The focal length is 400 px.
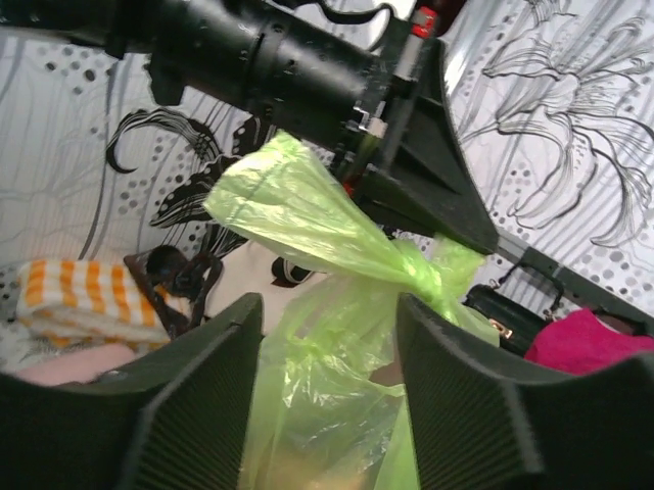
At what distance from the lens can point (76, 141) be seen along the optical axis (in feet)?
1.962

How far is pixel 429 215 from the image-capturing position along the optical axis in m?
0.185

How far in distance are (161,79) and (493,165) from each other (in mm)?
758

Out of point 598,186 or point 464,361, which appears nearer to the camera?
point 464,361

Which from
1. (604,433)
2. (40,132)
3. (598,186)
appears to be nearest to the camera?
(604,433)

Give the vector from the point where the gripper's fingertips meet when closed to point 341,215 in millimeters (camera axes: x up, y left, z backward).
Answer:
(33, -6, -25)

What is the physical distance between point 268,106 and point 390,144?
62 millimetres

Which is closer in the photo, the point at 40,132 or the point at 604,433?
the point at 604,433

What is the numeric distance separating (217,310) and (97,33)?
23.39 inches

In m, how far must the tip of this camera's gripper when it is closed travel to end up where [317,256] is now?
0.027

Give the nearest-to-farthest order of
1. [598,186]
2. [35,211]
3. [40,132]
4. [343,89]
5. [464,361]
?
[464,361] < [343,89] < [40,132] < [35,211] < [598,186]

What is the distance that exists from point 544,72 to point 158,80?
799 millimetres

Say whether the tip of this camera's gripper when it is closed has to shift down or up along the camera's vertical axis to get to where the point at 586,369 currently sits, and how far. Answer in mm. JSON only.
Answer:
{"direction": "down", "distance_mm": 136}

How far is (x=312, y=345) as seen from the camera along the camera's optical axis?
7.72 inches

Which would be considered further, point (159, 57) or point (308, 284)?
point (308, 284)

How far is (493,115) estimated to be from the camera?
0.829 m

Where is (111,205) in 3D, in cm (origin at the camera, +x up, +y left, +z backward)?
(7.7, 37.3, -67.9)

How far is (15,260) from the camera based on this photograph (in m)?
0.643

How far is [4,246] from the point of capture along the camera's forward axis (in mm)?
623

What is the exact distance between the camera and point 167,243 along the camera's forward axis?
2.536 ft

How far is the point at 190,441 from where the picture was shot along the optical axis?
76 millimetres

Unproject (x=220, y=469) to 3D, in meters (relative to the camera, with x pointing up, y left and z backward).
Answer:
(-0.053, 0.026, -0.095)

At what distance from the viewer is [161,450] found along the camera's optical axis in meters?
0.064

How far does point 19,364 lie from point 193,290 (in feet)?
0.880

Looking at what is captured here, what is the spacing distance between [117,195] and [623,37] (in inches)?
35.58

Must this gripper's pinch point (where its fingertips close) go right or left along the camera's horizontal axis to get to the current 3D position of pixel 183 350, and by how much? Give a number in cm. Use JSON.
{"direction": "left", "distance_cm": 3.3}

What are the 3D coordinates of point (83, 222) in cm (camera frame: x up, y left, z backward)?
(4.9, 41.6, -66.7)
